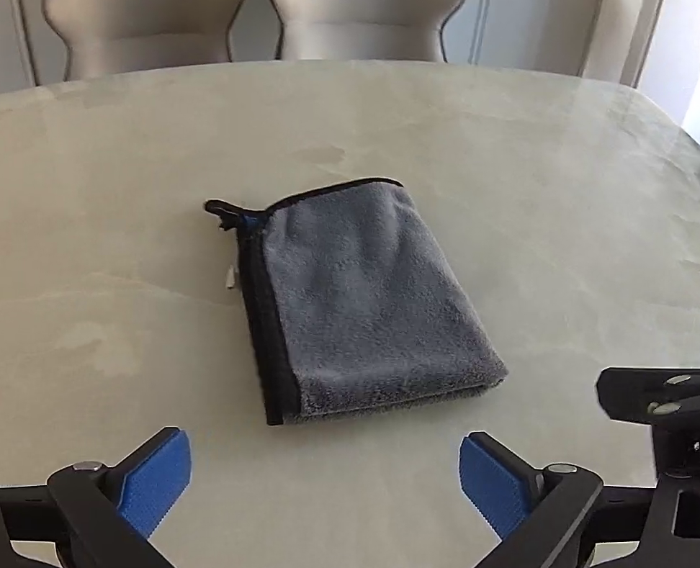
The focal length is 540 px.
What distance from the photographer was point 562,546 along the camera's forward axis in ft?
0.219

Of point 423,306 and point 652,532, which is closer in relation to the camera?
point 652,532

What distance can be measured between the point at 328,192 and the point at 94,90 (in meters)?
0.393

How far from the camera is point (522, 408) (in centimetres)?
32.0

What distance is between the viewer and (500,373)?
1.045 feet

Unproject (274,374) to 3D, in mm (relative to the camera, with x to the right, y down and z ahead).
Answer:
(-43, 52, 305)

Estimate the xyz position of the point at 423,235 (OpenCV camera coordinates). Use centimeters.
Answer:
(5.4, -3.6, 39.6)

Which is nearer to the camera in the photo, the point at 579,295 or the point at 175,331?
the point at 175,331

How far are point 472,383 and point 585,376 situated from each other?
9.4 centimetres

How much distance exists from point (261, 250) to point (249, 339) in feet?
0.223

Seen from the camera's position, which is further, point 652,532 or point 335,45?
point 335,45

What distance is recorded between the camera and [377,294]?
0.352 metres

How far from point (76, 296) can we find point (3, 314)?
61 millimetres

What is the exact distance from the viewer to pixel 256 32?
1.147 meters

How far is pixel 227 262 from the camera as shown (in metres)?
0.391

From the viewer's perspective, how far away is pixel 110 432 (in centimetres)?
28.3

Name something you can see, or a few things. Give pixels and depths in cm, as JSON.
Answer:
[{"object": "folded grey towel", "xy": [369, 299], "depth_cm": 34.9}, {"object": "table", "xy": [34, 260], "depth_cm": 37.8}]

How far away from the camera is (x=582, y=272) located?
0.419m
